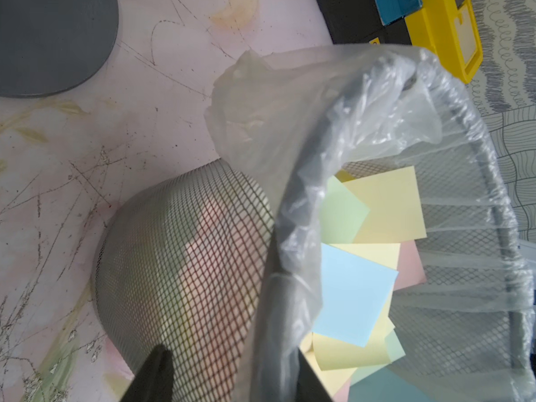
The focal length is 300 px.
Only counting the approach direction, the yellow sticky note @ (388, 193) is forward of the fingertip plane by 4.9 inches.
The pink note @ (412, 275) has a depth from the camera of 8.9 inches.
In the photo, the pink note @ (412, 275) is found to the right of the gripper.
